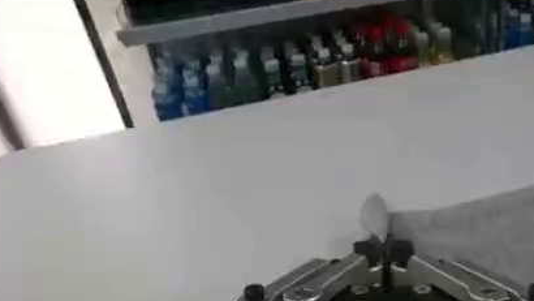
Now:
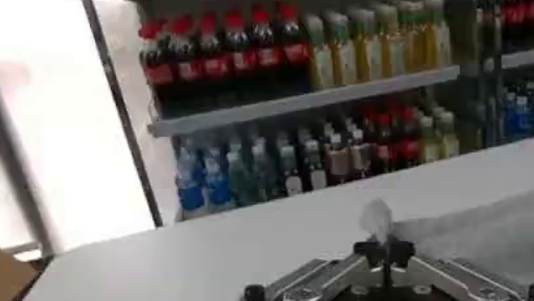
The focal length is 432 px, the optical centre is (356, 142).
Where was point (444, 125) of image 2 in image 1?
[440, 42]
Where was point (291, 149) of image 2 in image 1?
[276, 63]
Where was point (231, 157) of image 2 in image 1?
[211, 70]
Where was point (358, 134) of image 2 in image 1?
[348, 49]
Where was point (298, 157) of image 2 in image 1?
[284, 72]
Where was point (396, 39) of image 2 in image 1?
out of view
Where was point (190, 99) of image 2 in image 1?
[163, 4]
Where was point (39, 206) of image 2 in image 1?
[15, 120]
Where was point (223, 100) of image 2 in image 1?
[200, 7]
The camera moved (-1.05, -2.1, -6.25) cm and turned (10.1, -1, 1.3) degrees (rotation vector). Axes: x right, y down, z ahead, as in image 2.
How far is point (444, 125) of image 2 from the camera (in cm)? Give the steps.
In image 1: (440, 42)
Lens distortion: small
Corrected for the turn = (440, 42) rotated by (-10.1, 1, -1.3) degrees = (444, 118)
Parallax in y = 118 - 125 = -7 px, too small to triangulate
Depth ~ 134.7 cm
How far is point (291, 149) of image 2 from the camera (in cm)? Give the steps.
In image 1: (276, 63)
Lens distortion: small
Corrected for the turn = (276, 63) rotated by (-10.1, 1, -1.3) degrees = (284, 142)
Parallax in x = 284 - 291 = -7 px, too small to triangulate
Depth ~ 125.4 cm
